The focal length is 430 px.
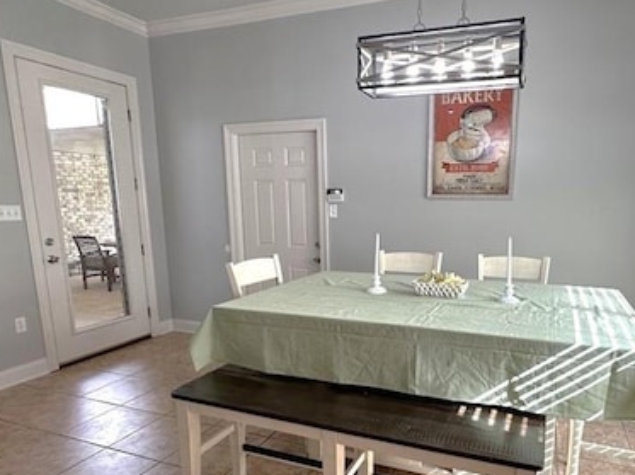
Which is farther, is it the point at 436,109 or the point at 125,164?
the point at 125,164

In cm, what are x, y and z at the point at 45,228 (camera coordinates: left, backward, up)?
(197, -372, 3)

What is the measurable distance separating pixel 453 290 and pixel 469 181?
4.65 ft

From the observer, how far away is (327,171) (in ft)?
12.2

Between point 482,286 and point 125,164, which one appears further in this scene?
point 125,164

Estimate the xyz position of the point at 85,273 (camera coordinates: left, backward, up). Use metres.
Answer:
(1.86, -4.05, -0.34)

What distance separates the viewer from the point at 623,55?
2.64m

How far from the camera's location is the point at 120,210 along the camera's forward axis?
13.9ft

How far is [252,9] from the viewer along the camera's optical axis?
3925mm

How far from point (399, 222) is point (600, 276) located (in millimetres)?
1536

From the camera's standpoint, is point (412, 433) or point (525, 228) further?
point (525, 228)

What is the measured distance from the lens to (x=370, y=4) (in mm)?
3440

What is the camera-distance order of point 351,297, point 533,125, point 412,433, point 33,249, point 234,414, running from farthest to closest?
1. point 33,249
2. point 533,125
3. point 351,297
4. point 234,414
5. point 412,433

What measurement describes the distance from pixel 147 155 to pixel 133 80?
0.64m

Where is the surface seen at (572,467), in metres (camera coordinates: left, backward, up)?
(-1.09, -1.60, -0.98)

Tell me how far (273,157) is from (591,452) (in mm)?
3272

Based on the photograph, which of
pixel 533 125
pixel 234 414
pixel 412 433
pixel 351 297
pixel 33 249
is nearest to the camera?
pixel 412 433

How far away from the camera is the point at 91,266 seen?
4.09 metres

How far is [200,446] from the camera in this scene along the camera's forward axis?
180 centimetres

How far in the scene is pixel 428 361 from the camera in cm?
152

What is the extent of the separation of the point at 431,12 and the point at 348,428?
2992 millimetres

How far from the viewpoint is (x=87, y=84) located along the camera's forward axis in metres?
4.04

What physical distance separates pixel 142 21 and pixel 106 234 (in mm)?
1899
